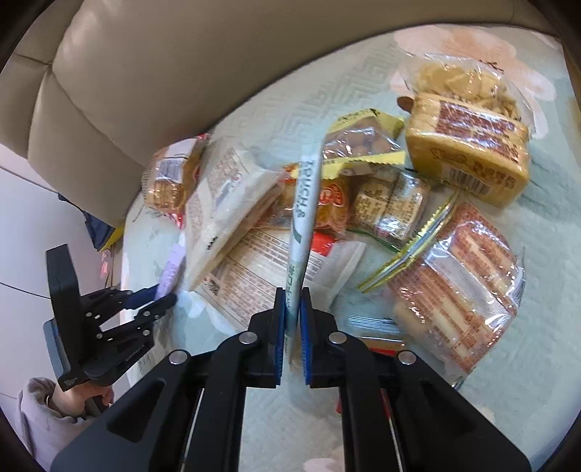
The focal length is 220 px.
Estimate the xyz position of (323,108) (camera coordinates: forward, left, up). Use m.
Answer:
(0.186, -0.031, 0.124)

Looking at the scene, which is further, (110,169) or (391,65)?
(110,169)

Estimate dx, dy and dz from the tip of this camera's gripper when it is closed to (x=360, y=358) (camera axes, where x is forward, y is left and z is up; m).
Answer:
(-0.066, -0.022, -0.003)

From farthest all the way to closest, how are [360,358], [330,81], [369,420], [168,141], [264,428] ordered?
[168,141]
[330,81]
[264,428]
[360,358]
[369,420]

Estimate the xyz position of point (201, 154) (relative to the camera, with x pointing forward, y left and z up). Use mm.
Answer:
(251, 113, 105)

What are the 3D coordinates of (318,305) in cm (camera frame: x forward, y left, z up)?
(14.6, -1.9, -4.6)

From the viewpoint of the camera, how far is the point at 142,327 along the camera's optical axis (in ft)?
0.560

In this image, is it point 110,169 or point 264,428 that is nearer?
point 264,428

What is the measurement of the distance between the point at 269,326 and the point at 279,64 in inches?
10.41

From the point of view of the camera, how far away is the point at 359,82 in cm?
17.0

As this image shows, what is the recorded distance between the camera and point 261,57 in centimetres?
19.0

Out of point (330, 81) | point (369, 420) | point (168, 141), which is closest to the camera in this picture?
point (369, 420)

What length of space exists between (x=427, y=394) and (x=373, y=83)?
0.229 m

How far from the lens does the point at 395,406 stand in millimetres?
48

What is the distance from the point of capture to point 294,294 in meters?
0.102

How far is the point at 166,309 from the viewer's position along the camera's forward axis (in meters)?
0.204

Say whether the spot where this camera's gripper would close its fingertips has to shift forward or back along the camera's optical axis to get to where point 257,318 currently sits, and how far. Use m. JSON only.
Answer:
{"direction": "back", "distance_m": 0.037}

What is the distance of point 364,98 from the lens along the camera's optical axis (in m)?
0.166

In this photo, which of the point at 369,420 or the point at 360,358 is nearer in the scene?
the point at 369,420

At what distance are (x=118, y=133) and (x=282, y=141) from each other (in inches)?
10.33

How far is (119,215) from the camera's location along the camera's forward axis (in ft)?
1.329

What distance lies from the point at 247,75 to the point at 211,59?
5.0 cm

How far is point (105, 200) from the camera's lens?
353 millimetres

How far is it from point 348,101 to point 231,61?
0.470ft

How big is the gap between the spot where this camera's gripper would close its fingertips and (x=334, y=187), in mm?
73

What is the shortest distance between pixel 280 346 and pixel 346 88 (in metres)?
0.219

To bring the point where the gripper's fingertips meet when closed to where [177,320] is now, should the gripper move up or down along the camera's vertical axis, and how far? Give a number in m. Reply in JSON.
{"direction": "down", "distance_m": 0.055}
